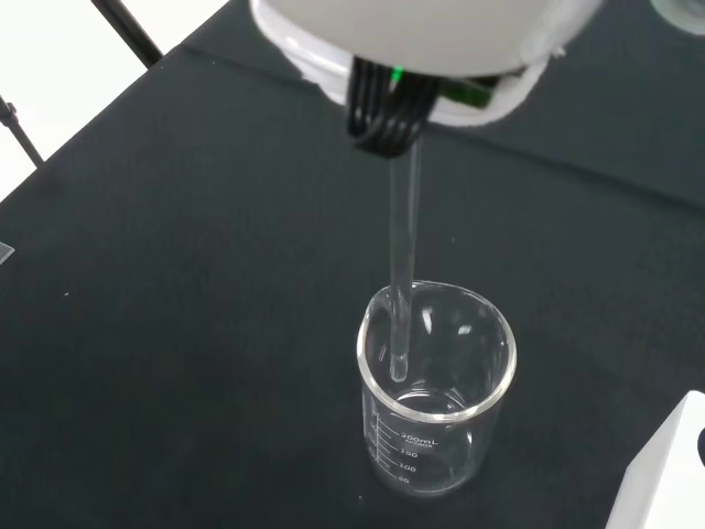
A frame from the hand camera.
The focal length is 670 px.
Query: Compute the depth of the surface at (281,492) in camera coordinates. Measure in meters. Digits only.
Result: 0.35
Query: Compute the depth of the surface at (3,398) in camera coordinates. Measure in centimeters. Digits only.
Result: 39
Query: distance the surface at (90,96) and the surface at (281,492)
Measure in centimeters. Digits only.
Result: 42
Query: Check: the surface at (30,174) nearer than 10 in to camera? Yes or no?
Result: No.
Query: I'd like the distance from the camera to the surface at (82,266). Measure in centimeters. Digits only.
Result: 45
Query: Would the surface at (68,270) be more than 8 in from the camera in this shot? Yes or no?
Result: Yes.
